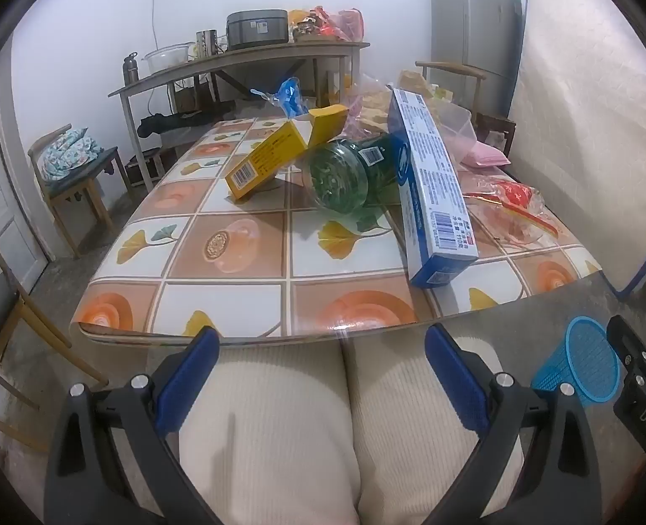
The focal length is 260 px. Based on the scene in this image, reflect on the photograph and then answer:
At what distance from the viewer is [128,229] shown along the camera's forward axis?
229mm

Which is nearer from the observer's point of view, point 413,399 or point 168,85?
point 413,399

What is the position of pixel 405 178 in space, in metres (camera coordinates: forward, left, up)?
(0.202, -0.069, 0.071)

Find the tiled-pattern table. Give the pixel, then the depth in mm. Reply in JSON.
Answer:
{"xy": [239, 291], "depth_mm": 181}

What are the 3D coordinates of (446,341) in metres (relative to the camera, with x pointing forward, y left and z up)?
(0.091, -0.049, -0.032)

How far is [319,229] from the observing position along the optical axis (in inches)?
9.37

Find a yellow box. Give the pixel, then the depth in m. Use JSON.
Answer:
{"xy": [268, 161], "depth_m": 0.224}

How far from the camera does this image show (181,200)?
0.900 feet

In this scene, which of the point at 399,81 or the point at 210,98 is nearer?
the point at 399,81

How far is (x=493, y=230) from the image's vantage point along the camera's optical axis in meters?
0.231

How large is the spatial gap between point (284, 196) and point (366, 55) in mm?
2311

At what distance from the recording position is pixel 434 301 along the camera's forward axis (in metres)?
0.174

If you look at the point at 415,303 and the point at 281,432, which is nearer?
the point at 281,432

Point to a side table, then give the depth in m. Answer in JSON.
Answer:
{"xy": [240, 55], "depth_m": 0.745}

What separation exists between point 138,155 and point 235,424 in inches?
55.71

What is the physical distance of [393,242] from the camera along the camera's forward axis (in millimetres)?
223

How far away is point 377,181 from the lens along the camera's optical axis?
226mm

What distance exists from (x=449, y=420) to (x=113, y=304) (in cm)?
27.0

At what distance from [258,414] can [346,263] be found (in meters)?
0.132

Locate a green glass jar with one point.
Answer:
(343,178)

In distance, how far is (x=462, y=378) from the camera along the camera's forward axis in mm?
74
